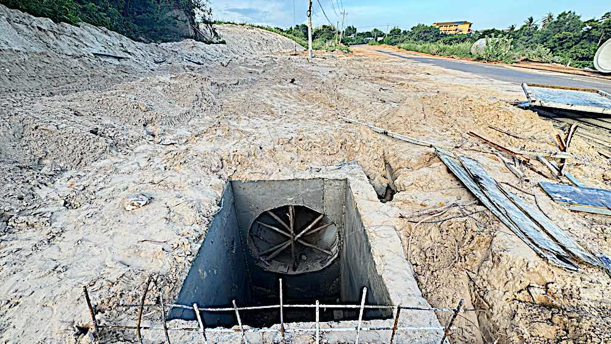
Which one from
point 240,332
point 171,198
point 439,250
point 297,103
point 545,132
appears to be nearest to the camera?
point 240,332

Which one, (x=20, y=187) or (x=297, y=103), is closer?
(x=20, y=187)

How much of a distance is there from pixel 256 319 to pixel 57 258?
485 centimetres

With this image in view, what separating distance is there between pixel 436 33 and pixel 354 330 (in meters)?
57.2

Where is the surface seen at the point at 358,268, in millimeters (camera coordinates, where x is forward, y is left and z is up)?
(4875, -924, -1668)

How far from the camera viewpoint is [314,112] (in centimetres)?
938

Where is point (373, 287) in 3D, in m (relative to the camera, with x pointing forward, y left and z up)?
(3.99, -0.96, -1.63)

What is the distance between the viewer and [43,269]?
3234mm

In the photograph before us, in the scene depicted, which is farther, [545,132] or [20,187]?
[545,132]

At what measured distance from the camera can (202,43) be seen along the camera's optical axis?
18812mm

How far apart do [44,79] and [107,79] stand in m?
1.59

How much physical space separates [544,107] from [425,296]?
749 centimetres

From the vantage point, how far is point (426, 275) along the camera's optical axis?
3.71 m

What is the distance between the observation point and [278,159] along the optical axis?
634 centimetres

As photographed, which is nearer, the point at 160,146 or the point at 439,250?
the point at 439,250

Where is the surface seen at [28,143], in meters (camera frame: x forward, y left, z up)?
(5.43, 5.34, 0.55)

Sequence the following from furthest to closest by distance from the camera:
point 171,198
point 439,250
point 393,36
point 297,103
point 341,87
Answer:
1. point 393,36
2. point 341,87
3. point 297,103
4. point 171,198
5. point 439,250

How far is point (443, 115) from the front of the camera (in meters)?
8.96

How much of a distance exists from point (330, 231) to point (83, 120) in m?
6.89

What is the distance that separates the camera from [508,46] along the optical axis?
79.0ft

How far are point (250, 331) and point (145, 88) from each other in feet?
27.3

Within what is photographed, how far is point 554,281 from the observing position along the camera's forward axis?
308cm

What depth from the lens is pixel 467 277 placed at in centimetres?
362
